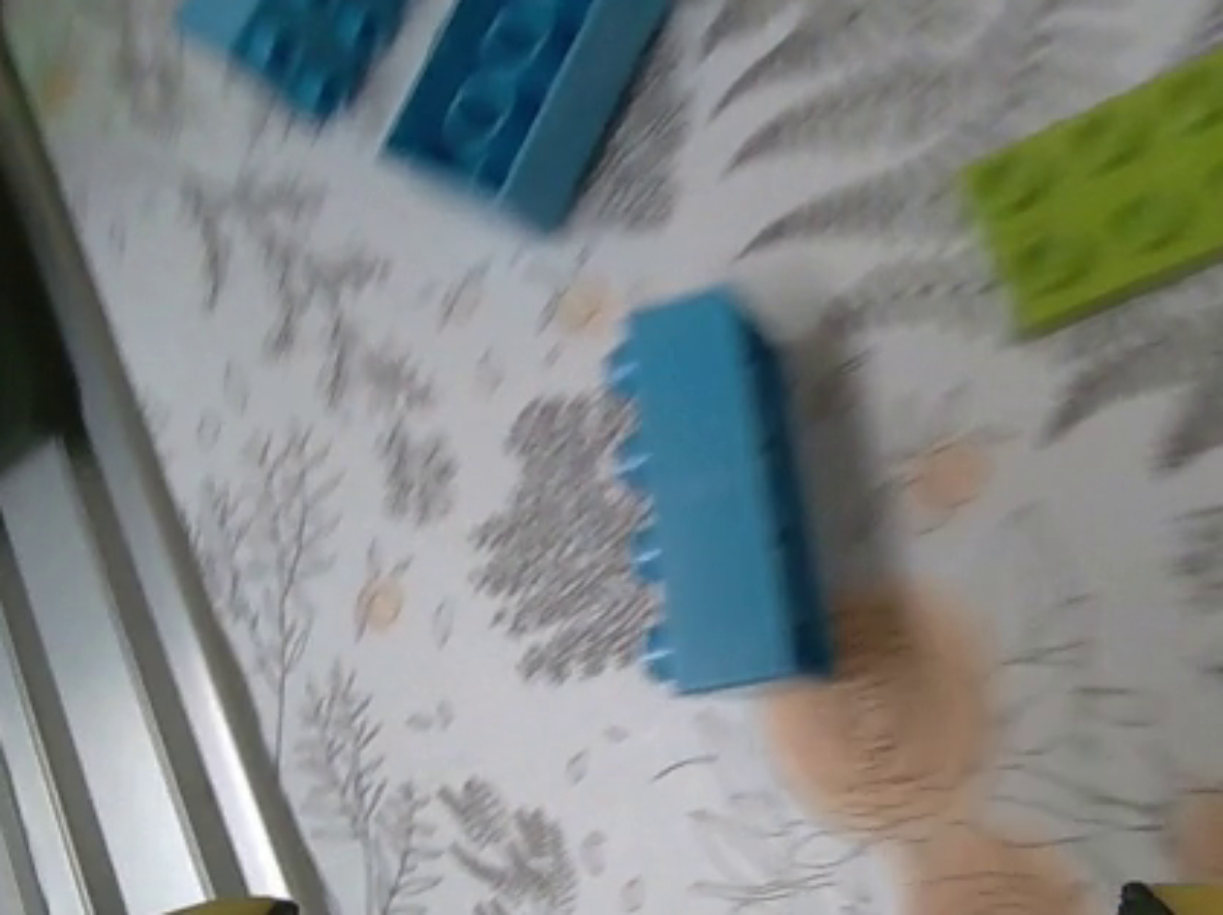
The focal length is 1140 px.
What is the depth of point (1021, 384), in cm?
19.6
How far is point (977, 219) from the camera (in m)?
0.193
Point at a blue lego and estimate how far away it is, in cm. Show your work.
Pixel: (718, 530)
Edge pixels: (684, 297), (742, 685)
Size in pixels = √((742 − 684)² + (685 − 297)²) = 392 px
Real size ≈ 6.3 cm
Depth = focal length × real size ÷ size in pixels = 1140 × 6.3 ÷ 392 = 18.3 cm
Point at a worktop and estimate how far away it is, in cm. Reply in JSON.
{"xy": [1212, 777], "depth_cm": 17.6}
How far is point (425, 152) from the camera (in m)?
0.222
